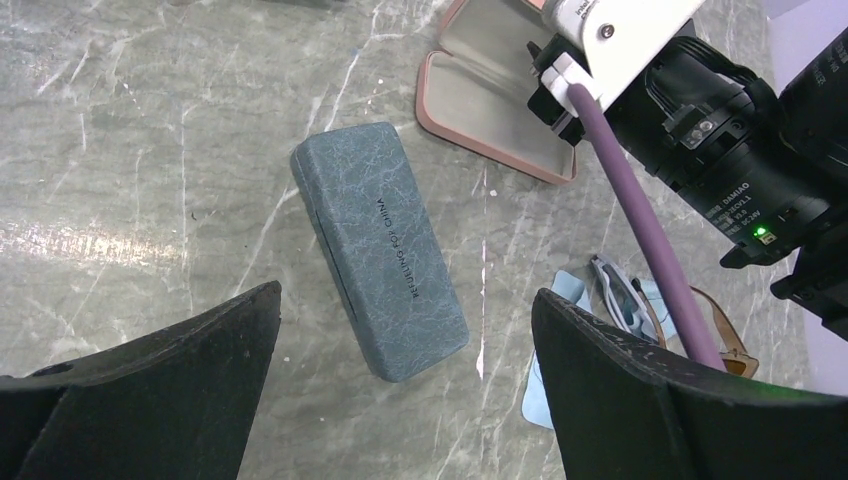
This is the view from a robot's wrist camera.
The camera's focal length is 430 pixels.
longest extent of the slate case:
158 mm
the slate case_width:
71 mm
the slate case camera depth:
267 mm
